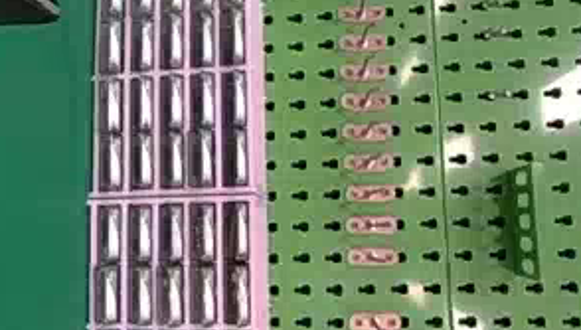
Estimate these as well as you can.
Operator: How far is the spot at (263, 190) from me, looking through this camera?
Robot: ~0.636 m
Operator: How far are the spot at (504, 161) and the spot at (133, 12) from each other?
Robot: ~0.589 m
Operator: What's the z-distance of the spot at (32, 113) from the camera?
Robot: ~0.450 m
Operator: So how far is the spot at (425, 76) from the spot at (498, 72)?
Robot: ~0.113 m
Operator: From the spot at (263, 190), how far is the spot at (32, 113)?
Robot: ~0.318 m
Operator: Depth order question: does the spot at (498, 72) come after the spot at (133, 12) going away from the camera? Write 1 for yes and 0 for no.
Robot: 1
